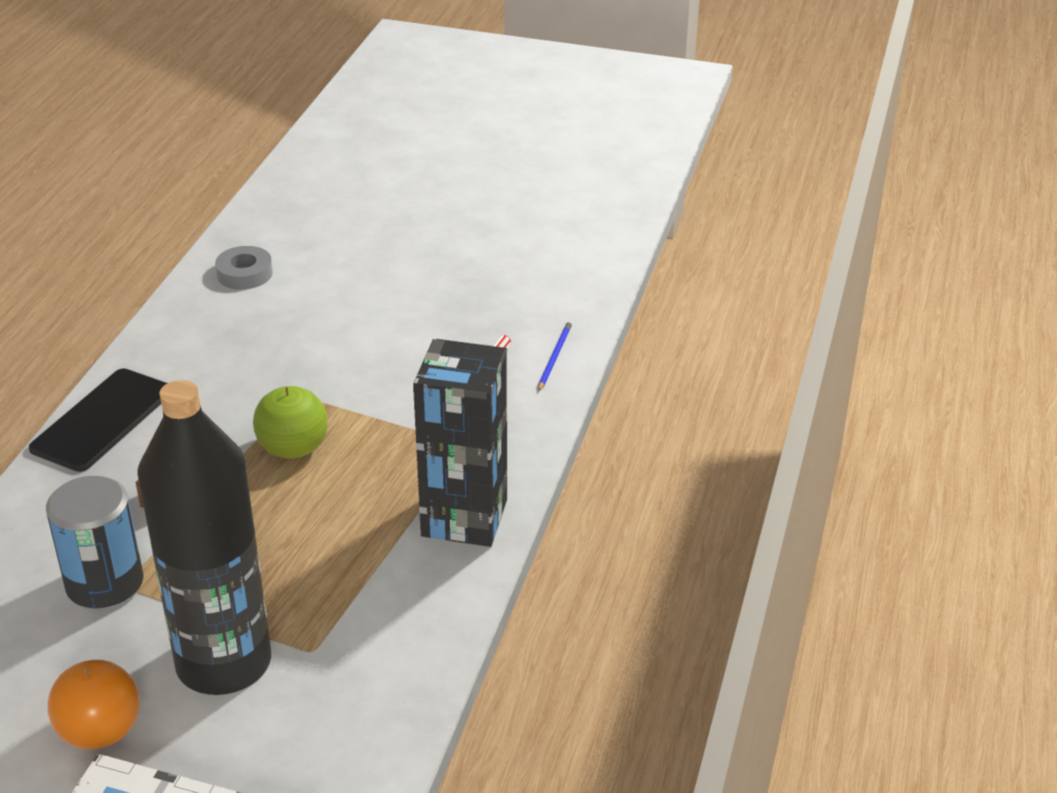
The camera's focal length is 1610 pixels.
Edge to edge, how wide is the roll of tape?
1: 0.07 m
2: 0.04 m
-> 1: 0.07 m
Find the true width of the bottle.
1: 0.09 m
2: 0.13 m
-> 1: 0.09 m
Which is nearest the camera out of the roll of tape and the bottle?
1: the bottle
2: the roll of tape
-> 1: the bottle
